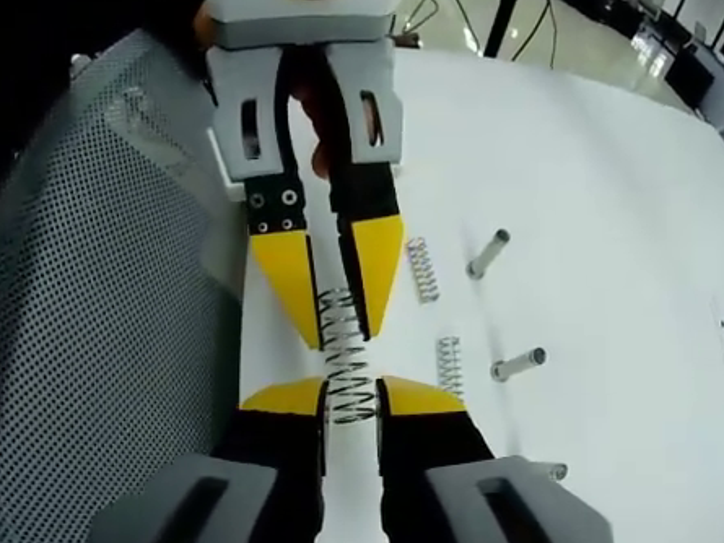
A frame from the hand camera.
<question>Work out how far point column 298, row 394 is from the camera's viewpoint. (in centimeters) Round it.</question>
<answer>Depth: 10 cm.</answer>
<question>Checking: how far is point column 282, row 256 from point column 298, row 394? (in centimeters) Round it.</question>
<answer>The distance is about 5 cm.</answer>
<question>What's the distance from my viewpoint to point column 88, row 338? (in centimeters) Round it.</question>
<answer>14 cm or so.</answer>
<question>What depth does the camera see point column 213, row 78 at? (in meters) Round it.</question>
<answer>The depth is 0.11 m.</answer>
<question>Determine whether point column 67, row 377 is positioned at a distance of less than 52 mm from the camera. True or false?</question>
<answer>False.</answer>
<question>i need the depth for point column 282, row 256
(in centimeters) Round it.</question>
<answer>Roughly 12 cm.</answer>
